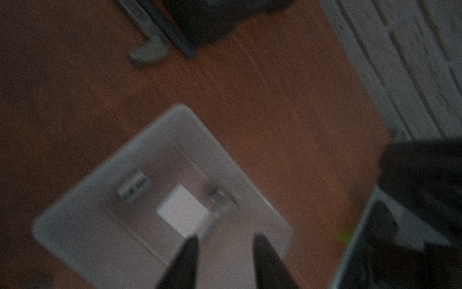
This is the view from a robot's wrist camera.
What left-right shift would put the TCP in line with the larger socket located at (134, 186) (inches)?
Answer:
3 left
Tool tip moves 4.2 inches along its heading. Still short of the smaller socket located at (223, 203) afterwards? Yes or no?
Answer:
No
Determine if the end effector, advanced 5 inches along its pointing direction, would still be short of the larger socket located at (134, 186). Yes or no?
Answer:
No
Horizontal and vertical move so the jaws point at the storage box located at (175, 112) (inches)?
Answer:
2 left / 2 up
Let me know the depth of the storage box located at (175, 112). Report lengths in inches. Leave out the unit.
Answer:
5
